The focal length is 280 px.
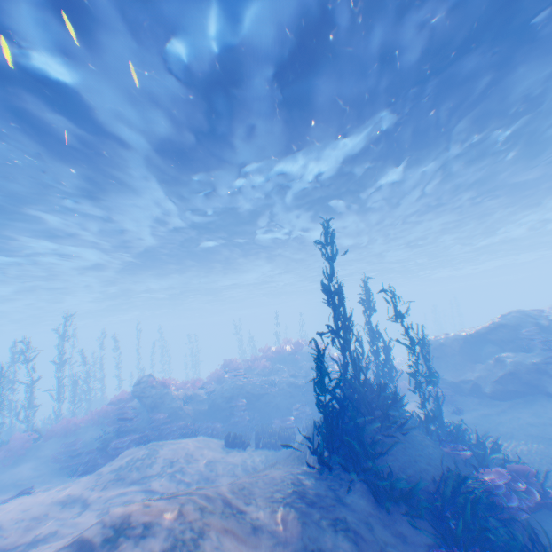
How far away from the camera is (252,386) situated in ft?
58.3

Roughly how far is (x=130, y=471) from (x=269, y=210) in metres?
14.2

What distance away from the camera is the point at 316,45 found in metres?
7.95

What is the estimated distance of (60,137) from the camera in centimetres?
1007

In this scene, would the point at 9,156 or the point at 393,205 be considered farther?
the point at 393,205

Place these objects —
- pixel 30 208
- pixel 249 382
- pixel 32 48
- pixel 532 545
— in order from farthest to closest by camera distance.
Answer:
1. pixel 249 382
2. pixel 30 208
3. pixel 32 48
4. pixel 532 545

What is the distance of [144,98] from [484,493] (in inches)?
560

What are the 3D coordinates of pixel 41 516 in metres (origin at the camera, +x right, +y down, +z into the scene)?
(-6.63, 6.78, 8.11)

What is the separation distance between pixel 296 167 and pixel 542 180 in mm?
17266

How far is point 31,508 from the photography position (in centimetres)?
845

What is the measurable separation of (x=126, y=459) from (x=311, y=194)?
14930 millimetres

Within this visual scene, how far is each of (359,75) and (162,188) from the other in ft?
32.4

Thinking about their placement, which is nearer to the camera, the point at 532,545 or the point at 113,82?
the point at 532,545

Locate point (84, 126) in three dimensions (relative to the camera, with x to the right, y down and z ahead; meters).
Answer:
(-6.55, -5.12, 9.74)

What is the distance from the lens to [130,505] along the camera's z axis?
4.40m

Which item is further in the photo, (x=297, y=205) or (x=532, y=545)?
(x=297, y=205)

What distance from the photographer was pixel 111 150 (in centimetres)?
1102

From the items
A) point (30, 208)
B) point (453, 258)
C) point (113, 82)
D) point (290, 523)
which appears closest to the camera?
point (290, 523)

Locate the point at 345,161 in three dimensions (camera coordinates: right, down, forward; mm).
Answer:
(3362, -5534, 13624)

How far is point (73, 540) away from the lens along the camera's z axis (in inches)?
151

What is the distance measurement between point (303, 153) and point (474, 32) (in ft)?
21.6

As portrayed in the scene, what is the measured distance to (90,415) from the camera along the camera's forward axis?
624 inches

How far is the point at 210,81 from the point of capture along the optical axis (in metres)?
8.64
